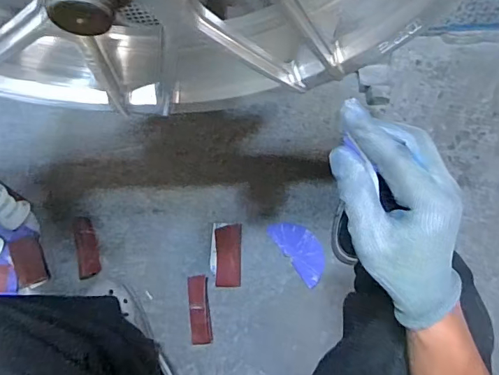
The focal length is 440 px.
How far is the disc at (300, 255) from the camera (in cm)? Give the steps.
Edges: (272, 224), (317, 284)
Real size ≈ 15.1 cm
Size in the image = √((317 − 272)² + (284 − 224)²) = 75 px
Distance = focal length × real size ÷ size in the image = 440 × 15.1 ÷ 75 = 88.6 cm
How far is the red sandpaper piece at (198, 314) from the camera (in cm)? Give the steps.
Edges: (196, 275), (202, 345)
Real size ≈ 13.4 cm
Size in the image = √((202 − 196)² + (345 − 275)²) = 70 px
Distance = focal length × real size ÷ size in the image = 440 × 13.4 ÷ 70 = 84.2 cm
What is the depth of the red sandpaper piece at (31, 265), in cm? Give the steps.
Edges: (22, 237), (36, 286)
Real size ≈ 10.0 cm
Size in the image = √((36 − 22)² + (286 − 237)²) = 51 px
Distance = focal length × real size ÷ size in the image = 440 × 10.0 ÷ 51 = 86.3 cm
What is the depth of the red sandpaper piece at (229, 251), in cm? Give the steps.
Edges: (227, 225), (227, 287)
Real size ≈ 12.4 cm
Size in the image = 287 − 225 = 62 px
Distance = focal length × real size ÷ size in the image = 440 × 12.4 ÷ 62 = 88.0 cm
